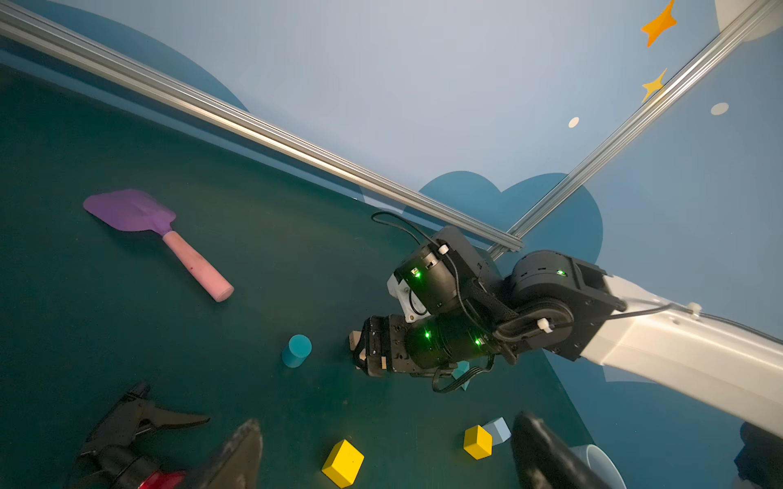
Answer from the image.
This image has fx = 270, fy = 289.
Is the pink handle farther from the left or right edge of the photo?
right
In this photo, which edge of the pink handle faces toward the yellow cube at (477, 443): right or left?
right
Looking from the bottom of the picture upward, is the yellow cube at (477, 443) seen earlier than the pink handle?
yes
